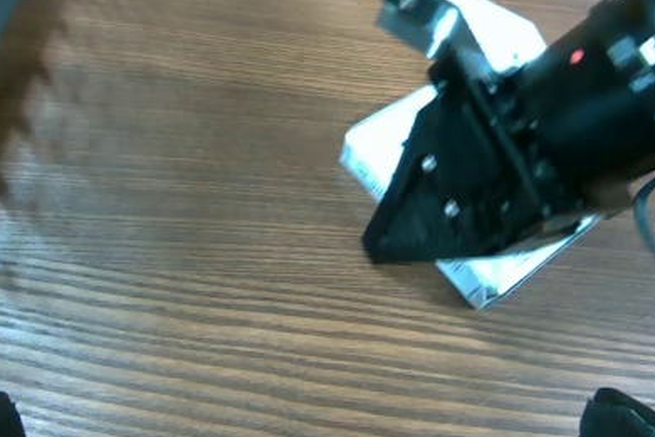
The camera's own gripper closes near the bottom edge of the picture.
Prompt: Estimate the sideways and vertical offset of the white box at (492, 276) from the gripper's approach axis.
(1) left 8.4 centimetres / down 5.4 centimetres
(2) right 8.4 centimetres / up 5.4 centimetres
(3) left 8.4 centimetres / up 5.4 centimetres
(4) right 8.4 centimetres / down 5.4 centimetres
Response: (4)

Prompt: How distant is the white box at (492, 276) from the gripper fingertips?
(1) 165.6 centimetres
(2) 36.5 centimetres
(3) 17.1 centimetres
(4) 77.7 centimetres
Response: (3)

